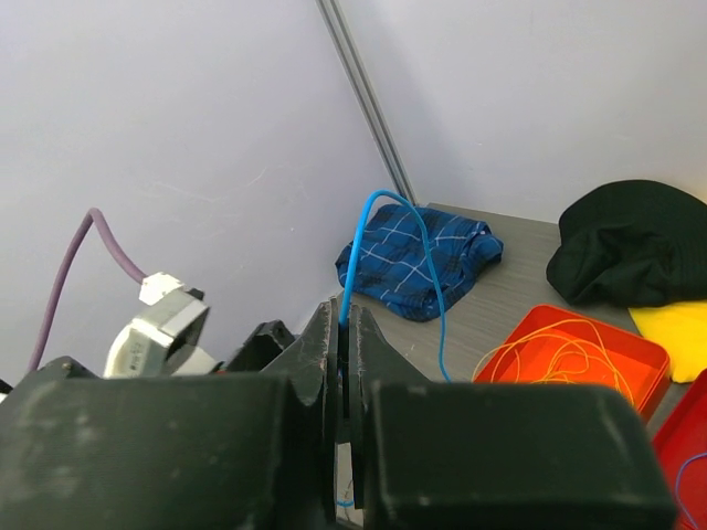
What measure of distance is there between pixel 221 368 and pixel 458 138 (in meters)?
0.725

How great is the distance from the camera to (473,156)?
866 millimetres

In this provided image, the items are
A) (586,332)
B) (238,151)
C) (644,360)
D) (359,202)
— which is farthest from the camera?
(359,202)

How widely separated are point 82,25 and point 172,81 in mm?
134

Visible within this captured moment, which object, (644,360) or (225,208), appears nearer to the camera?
(644,360)

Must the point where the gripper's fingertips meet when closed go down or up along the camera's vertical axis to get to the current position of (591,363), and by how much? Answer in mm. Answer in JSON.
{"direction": "down", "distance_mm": 120}

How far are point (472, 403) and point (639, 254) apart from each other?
0.701m

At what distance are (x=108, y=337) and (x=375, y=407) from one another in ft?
2.686

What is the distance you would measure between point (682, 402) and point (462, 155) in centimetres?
57.4

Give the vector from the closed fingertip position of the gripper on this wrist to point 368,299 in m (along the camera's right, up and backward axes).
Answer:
(0.030, -0.055, -0.747)

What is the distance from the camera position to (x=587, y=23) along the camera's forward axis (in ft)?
1.847

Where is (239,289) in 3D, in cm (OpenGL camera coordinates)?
(-23.3, -5.1, -86.8)

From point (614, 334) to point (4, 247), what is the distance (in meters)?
0.857

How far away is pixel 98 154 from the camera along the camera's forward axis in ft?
2.154

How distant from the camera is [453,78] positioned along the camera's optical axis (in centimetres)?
76.9

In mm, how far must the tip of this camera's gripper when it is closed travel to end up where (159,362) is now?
130

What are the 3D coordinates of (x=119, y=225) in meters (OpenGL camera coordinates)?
(-0.383, 0.063, -0.700)

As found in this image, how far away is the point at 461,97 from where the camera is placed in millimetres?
786

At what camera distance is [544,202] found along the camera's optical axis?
82.0 centimetres

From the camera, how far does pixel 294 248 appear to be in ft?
3.043

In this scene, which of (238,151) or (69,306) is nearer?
(69,306)

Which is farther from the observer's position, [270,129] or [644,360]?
[270,129]

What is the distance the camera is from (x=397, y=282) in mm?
833

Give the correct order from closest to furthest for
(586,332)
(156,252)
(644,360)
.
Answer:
(644,360) → (586,332) → (156,252)

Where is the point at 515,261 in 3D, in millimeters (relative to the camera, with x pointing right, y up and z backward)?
(299, 6, -806)

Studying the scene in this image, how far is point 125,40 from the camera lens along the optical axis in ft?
2.107

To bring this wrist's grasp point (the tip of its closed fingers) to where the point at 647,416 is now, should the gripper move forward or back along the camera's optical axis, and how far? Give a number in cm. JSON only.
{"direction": "forward", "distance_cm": 36.6}
